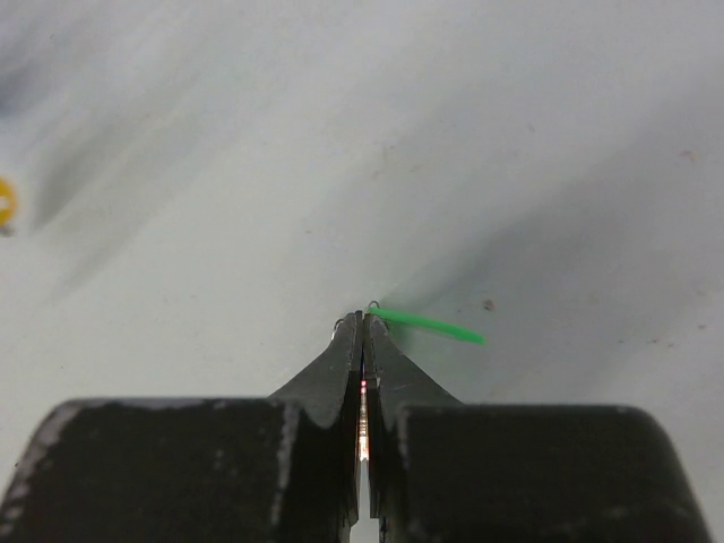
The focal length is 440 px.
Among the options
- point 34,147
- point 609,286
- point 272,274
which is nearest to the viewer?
point 609,286

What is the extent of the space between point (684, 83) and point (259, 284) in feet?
0.580

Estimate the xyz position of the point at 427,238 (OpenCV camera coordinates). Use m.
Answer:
(0.023, -0.014, 0.170)

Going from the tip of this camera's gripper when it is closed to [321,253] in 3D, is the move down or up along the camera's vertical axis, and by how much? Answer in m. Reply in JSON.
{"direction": "up", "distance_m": 0.025}

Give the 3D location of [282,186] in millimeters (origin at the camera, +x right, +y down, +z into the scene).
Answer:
(-35, -36, 181)

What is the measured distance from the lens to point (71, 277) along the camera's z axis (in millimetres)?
195

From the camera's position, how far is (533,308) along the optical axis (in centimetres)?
16.2

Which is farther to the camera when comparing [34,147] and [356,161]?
[34,147]

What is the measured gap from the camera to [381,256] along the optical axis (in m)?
0.173

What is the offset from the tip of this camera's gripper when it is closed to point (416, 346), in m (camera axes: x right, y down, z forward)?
(0.020, 0.011, 0.018)

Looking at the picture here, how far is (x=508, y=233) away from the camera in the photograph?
0.165 meters

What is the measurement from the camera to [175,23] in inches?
7.69

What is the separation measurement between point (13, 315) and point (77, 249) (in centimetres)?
4.4

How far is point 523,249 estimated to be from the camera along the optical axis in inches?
6.46

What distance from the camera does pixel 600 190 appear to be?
161 millimetres

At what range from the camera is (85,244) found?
0.639ft

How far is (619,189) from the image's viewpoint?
0.525 ft

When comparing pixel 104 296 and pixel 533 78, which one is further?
pixel 104 296

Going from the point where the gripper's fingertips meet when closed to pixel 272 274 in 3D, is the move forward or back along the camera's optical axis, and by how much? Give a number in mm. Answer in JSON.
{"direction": "forward", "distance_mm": 30}

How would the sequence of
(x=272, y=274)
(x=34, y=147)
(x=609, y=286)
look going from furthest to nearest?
(x=34, y=147)
(x=272, y=274)
(x=609, y=286)

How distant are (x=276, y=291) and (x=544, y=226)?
0.106m

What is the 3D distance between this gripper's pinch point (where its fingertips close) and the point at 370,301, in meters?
0.023

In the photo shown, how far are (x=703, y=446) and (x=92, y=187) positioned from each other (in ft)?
0.858

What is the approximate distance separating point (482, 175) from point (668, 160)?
0.216 ft

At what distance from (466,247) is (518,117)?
54 mm

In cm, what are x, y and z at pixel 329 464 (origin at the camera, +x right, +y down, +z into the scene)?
(-0.4, 2.2, 5.1)
